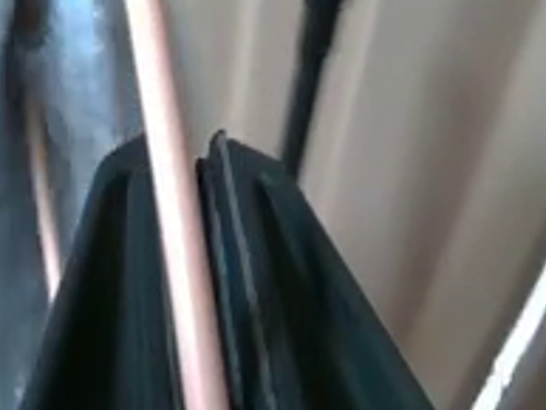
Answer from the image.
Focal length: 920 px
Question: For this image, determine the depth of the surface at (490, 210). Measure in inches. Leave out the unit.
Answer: 31.7

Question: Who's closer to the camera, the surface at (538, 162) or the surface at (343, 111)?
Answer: surface at (538, 162)

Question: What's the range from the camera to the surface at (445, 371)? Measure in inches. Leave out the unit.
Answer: 38.4

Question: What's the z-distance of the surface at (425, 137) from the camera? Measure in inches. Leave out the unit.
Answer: 32.8

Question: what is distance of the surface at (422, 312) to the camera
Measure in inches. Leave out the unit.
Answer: 36.4

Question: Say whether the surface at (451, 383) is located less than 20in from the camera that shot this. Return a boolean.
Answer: false

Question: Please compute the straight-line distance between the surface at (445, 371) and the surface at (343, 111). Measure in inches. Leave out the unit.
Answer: 11.1

